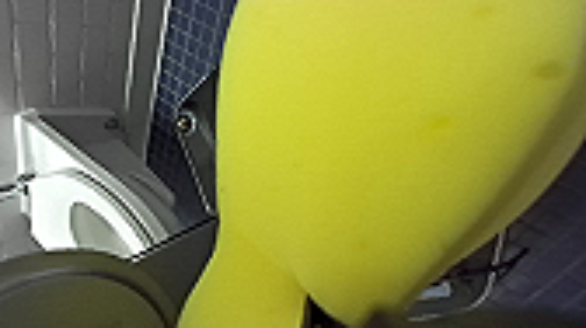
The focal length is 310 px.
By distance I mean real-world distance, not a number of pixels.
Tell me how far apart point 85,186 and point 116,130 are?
39.7cm

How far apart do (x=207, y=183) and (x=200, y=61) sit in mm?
503

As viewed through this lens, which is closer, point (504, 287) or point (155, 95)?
point (504, 287)

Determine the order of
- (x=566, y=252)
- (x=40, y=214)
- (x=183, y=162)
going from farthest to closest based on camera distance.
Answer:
1. (x=183, y=162)
2. (x=40, y=214)
3. (x=566, y=252)

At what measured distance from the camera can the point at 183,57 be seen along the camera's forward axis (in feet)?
3.42

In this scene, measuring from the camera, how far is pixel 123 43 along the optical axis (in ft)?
3.14

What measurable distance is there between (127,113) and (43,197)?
397 millimetres

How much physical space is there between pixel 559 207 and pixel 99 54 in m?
1.22

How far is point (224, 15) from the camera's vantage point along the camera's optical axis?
2.975 ft

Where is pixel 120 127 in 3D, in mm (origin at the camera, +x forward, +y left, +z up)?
(1094, 592, 142)

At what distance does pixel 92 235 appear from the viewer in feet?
2.89

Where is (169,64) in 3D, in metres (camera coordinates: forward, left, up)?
(1.083, 0.412, 0.365)

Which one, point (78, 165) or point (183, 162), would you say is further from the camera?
point (183, 162)

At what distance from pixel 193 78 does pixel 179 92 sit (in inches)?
3.58

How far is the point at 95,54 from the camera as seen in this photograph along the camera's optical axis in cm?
90.7

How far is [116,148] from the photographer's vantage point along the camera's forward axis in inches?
40.87

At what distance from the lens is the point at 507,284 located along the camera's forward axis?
2.199 ft

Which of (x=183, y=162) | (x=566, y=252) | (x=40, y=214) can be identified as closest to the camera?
(x=566, y=252)

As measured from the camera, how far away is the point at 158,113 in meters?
1.18

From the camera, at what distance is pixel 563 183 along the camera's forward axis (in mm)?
570

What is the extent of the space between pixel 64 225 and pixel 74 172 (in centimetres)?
18.1

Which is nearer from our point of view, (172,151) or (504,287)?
(504,287)

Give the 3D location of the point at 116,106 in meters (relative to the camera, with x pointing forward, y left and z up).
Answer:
(1.046, 0.579, 0.208)
